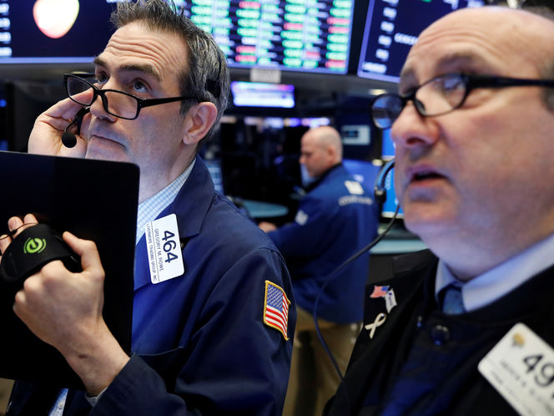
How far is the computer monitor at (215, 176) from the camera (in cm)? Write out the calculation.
Opposite edges: (209, 159), (222, 193)
Actual span ~ 25.0 cm
Span in the image = sqrt((222 - 209)**2 + (193 - 159)**2) = 36 px
Focal length ~ 500 px
Depth = focal length * actual span / span in the image = 500 * 25.0 / 36 = 347.2 cm
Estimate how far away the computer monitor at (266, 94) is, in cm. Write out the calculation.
Opposite edges: (231, 93), (294, 95)
Actual span ~ 39.2 cm
Span in the image = sqrt((294 - 231)**2 + (95 - 93)**2) = 63 px
Depth = focal length * actual span / span in the image = 500 * 39.2 / 63 = 311.1 cm
